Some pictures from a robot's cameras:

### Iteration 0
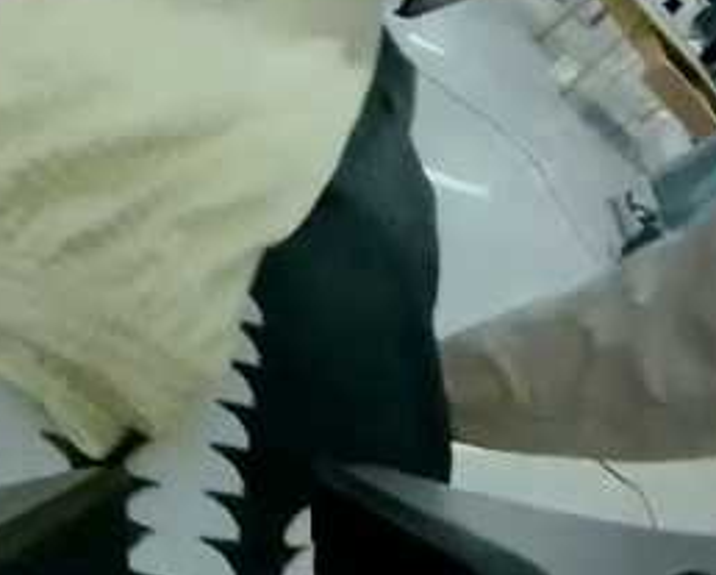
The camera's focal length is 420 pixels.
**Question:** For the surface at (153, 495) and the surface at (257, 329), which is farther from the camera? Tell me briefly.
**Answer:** I think the surface at (257, 329).

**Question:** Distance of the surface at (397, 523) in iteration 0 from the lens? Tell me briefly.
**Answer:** Depth: 3.2 inches.

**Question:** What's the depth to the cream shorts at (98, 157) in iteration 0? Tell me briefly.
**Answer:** The cream shorts at (98, 157) in iteration 0 sits about 6.0 inches away.


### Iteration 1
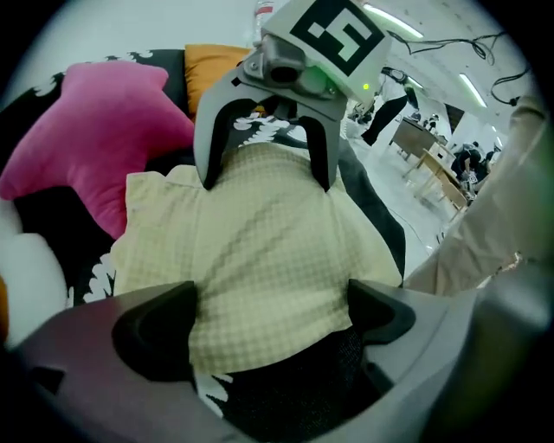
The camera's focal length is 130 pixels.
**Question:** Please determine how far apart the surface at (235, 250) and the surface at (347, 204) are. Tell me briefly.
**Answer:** Just about 5.0 inches.

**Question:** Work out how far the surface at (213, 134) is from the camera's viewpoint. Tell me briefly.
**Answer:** It's 3.7 inches away.

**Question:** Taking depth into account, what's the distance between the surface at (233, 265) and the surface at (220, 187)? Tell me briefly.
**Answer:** Around 3.2 inches.

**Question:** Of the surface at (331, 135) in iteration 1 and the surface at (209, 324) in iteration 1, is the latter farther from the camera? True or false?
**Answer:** false

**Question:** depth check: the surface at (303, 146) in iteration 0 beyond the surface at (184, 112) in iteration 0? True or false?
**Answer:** true

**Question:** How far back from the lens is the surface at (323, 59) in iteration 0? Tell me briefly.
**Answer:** 10.6 inches from the camera.

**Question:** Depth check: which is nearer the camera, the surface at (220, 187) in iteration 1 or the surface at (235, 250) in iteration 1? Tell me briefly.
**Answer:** The surface at (235, 250) in iteration 1, I think.

